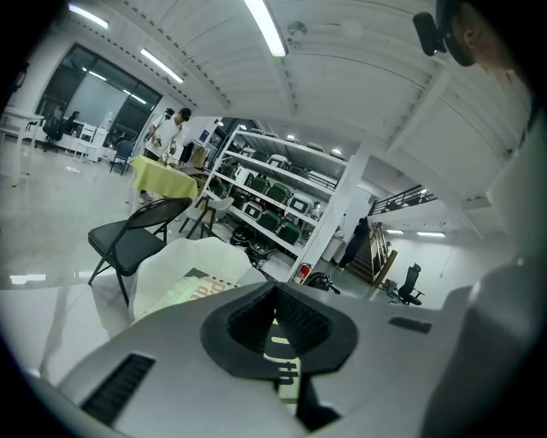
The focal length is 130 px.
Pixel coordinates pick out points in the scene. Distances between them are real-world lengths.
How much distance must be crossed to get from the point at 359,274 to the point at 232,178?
4.568m

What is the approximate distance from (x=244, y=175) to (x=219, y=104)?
2.729m

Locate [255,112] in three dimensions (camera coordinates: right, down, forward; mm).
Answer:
(-427, -2522, 2515)

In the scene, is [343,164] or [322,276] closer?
[343,164]

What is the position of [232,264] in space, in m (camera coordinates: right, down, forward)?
(-0.309, 0.344, 0.937)

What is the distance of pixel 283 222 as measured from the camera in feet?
5.813

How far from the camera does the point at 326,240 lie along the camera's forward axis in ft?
6.203

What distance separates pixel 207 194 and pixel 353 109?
112.56 inches

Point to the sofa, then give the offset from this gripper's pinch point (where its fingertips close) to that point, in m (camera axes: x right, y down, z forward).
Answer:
[167, 262], offset (-0.609, 0.187, 0.484)

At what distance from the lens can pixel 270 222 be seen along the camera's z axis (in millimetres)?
1798

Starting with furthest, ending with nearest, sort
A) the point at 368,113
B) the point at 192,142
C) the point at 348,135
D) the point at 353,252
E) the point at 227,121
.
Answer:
the point at 227,121 → the point at 192,142 → the point at 353,252 → the point at 348,135 → the point at 368,113

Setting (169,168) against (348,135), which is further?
(348,135)

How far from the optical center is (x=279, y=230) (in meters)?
1.726

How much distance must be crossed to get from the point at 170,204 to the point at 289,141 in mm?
1934

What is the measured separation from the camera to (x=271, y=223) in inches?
70.73

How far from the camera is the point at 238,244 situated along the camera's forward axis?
1898mm

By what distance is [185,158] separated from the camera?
3.987 metres

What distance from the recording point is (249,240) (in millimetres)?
1982

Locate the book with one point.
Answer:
[196,289]
